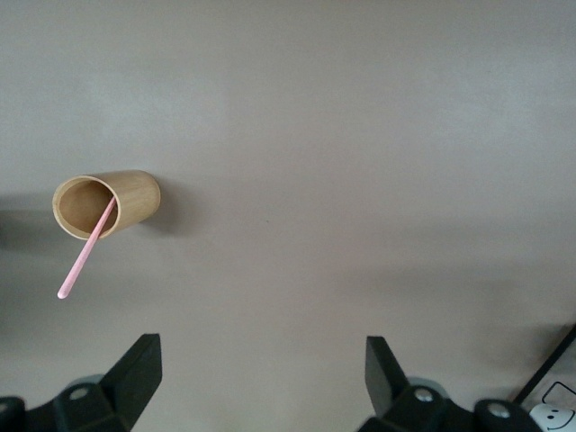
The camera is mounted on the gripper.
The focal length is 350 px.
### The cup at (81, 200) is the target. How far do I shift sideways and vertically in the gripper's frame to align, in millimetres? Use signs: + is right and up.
[-262, 48]

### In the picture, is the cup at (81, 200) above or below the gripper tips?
above

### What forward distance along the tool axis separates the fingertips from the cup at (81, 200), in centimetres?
30.2

